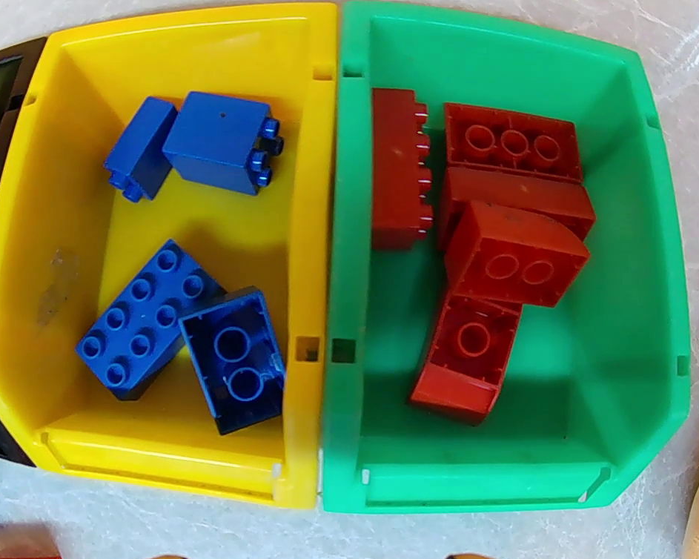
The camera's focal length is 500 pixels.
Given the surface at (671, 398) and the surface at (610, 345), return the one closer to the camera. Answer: surface at (671, 398)
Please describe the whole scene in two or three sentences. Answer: Two open plastic bins sit side by side on a pale, shiny surface, a yellow one on the left and a green one on the right. The yellow bin has blue toy bricks in it, and the green bin has red ones. The bricks lie at different angles, some showing their studs and others their hollow undersides.
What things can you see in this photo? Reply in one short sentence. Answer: I can see a yellow bin, a green bin, blue bricks and red bricks.
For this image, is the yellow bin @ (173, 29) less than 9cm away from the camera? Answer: no
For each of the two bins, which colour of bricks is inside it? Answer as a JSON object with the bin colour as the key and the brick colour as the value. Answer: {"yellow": "blue", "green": "red"}
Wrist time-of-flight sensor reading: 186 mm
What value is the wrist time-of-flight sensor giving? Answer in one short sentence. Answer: The wrist time-of-flight sensor reads 186 mm.
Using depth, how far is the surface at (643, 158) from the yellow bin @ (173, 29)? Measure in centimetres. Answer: 17.7
